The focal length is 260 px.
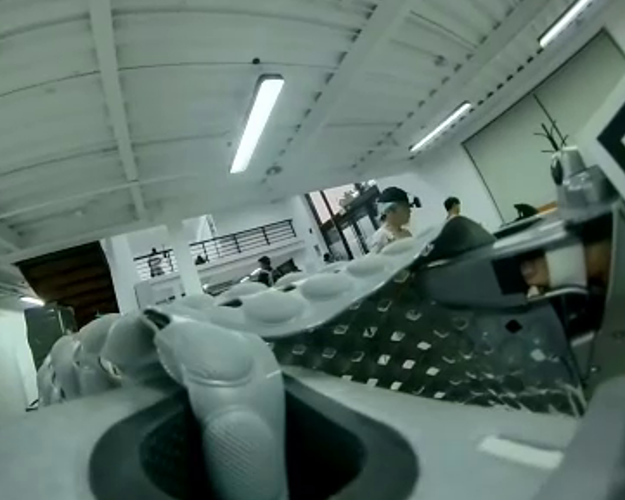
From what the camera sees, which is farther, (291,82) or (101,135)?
(291,82)

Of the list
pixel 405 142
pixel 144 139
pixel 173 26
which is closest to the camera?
pixel 173 26

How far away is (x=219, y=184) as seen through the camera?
3205 millimetres

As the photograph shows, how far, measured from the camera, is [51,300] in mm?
2540

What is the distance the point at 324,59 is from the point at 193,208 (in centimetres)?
236.3

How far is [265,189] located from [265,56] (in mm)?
2312

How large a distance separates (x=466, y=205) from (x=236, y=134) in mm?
4760

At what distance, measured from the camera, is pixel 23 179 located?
1312 mm

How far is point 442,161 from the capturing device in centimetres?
525.1

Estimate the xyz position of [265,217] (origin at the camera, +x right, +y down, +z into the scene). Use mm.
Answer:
(-976, -703, 5474)

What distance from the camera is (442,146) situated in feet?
16.878

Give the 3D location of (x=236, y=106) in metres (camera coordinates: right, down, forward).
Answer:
(-0.608, -1.248, 2.003)

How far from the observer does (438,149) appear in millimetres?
5212

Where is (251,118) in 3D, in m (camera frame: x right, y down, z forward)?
(-0.422, -0.998, 1.801)

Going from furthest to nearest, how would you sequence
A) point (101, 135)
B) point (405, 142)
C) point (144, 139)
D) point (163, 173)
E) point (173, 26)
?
point (405, 142) → point (163, 173) → point (144, 139) → point (101, 135) → point (173, 26)

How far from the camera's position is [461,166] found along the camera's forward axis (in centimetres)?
501.5

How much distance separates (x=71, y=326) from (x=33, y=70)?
3.030 m

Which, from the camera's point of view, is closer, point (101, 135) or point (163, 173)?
point (101, 135)

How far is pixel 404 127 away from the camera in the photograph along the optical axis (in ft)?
12.626

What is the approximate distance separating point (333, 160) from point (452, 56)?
84.68 inches

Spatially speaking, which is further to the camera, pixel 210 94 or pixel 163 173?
pixel 163 173

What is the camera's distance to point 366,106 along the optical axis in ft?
9.439

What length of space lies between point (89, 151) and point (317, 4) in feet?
6.810
